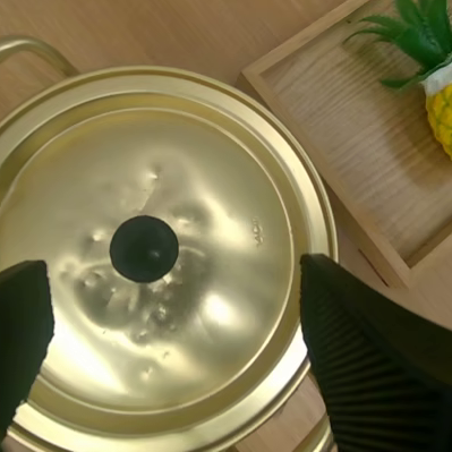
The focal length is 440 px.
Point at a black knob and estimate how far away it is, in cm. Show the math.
Position in the image: (143, 247)
Opposite edges: (119, 273), (168, 224)
Size in the image = sqrt((168 - 119)**2 + (273 - 224)**2) = 69 px
Real size ~ 2.8 cm
Distance from the camera = focal length * real size / size in the image = 440 * 2.8 / 69 = 17.9 cm
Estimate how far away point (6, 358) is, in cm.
9.6
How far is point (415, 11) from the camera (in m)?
0.25
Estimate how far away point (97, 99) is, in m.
0.20
